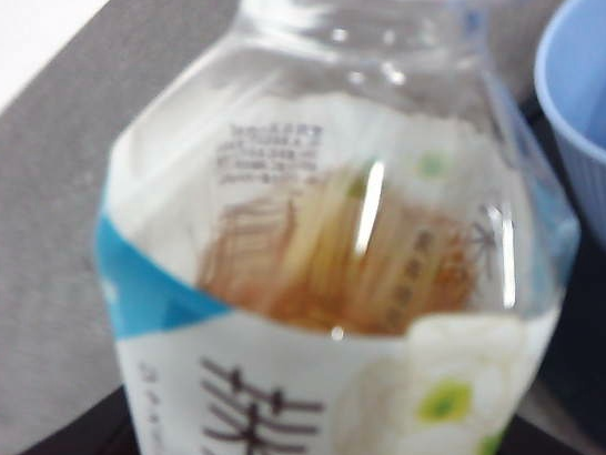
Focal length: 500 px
Question: In this picture, how far from the camera is the spot at (x=569, y=153)? (Unit: mm) Format: JSON
Answer: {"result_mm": 157}

Question: Distance from the spot at (x=161, y=41) to the spot at (x=208, y=193)? (Unit: mm) Format: JSON
Answer: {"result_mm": 295}

Question: How far back from the lens is the spot at (x=30, y=81)? (Unit: mm) Format: JSON
Answer: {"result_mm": 555}

Question: Distance from camera: which is greater, the spot at (x=161, y=41) or the spot at (x=107, y=266)? Format: JSON
Answer: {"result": "spot at (x=161, y=41)"}

Question: Is the spot at (x=431, y=255) in excess of 150 millimeters from the lens? Format: JSON
Answer: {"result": true}

Question: the depth at the spot at (x=208, y=193)? (Unit: mm) Format: JSON
Answer: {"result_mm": 246}

Question: is the spot at (x=552, y=339) closer than 350 millimeters to the camera
Format: JSON
Answer: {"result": true}

